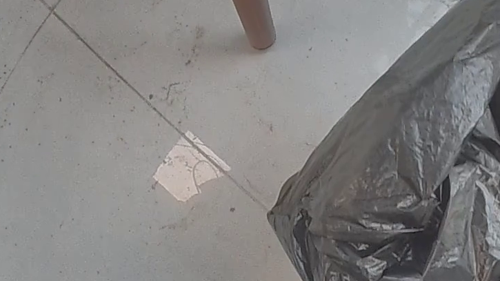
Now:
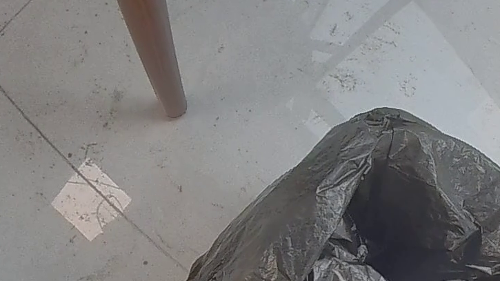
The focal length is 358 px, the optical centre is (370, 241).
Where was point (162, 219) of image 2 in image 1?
[250, 161]
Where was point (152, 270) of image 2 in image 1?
[239, 218]
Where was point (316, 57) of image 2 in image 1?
out of view
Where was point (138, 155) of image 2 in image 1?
[223, 93]
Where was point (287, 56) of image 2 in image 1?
out of view
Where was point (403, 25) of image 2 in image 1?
out of view
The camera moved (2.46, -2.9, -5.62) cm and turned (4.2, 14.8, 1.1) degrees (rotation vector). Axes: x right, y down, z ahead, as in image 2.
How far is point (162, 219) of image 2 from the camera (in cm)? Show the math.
Same point in image 1: (250, 161)
Lens distortion: too large to triangulate
Depth ~ 37.2 cm
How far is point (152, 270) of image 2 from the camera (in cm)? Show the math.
Same point in image 1: (239, 218)
Lens distortion: too large to triangulate
Depth ~ 37.3 cm
